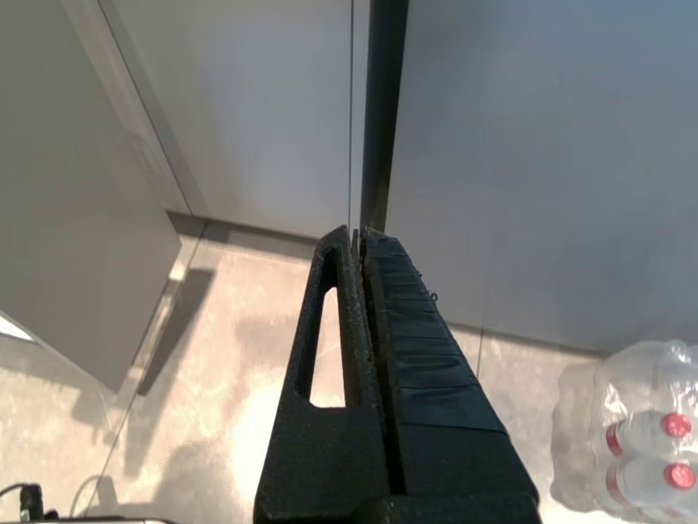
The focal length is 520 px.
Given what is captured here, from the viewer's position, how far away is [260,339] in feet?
3.11

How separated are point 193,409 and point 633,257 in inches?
28.18

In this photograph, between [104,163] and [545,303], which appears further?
[545,303]

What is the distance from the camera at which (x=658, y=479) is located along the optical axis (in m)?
0.70

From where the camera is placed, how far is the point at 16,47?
49.0cm

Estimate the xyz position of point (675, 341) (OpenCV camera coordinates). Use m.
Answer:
(0.476, 0.116, 0.786)

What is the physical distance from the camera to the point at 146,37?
0.64 m

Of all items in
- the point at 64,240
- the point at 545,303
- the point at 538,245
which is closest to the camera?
the point at 64,240

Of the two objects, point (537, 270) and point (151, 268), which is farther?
point (151, 268)

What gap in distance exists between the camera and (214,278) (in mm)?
1006

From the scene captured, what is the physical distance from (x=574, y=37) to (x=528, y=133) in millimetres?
110

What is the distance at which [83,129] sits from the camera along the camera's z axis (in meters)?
0.61

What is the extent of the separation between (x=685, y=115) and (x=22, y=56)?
2.104 feet

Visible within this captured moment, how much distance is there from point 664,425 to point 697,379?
83mm

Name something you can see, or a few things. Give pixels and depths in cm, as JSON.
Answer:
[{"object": "floor", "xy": [185, 409], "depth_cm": 88.7}]

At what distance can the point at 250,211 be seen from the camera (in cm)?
91.9

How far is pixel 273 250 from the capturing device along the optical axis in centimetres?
103.6

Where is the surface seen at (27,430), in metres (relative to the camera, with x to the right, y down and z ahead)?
(-0.564, 0.296, 0.863)
